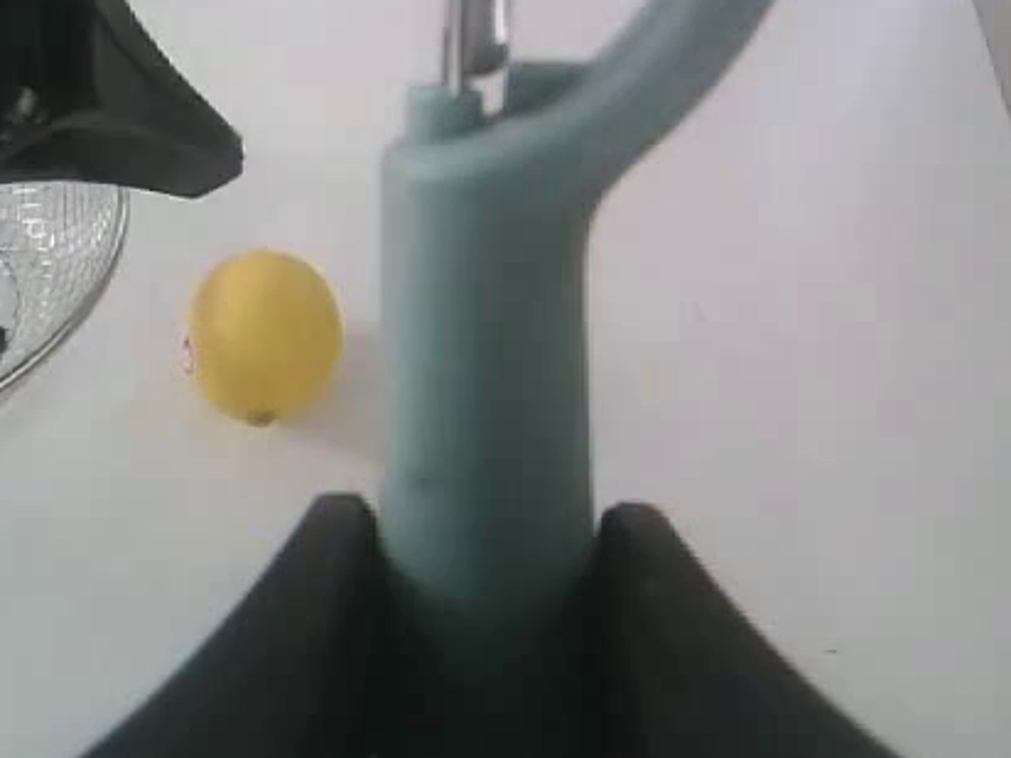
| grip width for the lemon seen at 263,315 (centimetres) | 5.5 |
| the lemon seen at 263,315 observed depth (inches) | 16.9 |
